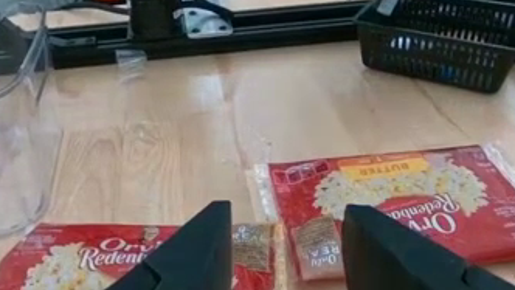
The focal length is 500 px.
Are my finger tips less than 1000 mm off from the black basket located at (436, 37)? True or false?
True.

